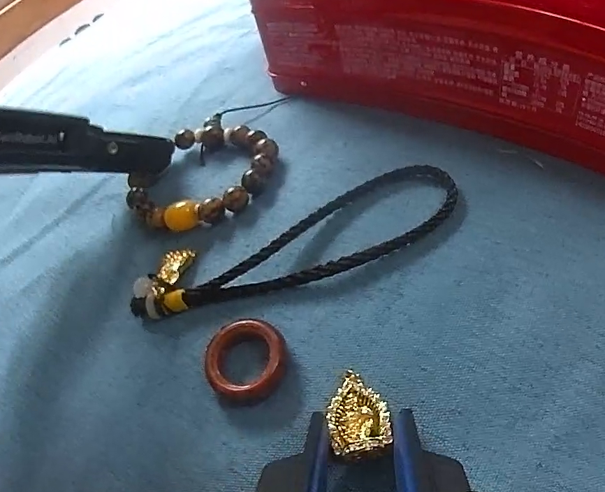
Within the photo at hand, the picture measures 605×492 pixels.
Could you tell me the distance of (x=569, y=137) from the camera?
6.21 inches

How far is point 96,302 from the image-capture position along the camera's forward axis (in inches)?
7.10

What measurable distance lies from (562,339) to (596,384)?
0.063 ft

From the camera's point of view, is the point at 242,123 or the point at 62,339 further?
the point at 242,123

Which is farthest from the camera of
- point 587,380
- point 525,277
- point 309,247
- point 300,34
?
point 300,34

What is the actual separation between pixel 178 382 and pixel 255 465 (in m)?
0.043

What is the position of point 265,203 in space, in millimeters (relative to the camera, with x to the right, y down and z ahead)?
(-16, -19, 188)

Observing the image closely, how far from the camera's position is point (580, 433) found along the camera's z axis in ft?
0.324

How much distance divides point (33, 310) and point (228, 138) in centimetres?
13.5

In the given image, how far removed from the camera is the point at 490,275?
140 millimetres

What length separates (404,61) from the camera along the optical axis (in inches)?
7.31

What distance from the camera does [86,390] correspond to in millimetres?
153

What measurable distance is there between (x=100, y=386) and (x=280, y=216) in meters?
0.102

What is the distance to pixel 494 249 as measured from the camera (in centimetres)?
14.7

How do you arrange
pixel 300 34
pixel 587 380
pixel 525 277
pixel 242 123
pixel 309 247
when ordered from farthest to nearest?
1. pixel 242 123
2. pixel 300 34
3. pixel 309 247
4. pixel 525 277
5. pixel 587 380

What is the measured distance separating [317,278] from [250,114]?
5.04 inches

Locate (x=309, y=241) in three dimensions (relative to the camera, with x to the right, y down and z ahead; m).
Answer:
(0.003, -0.002, 0.168)

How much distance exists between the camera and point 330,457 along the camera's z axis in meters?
0.116

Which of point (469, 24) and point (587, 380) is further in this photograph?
point (469, 24)

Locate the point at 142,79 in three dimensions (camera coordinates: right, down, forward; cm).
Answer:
(-13.8, -14.4, 33.0)

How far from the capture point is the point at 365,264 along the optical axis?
0.511 feet

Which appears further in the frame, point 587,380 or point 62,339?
point 62,339

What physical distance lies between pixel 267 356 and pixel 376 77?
0.144 meters
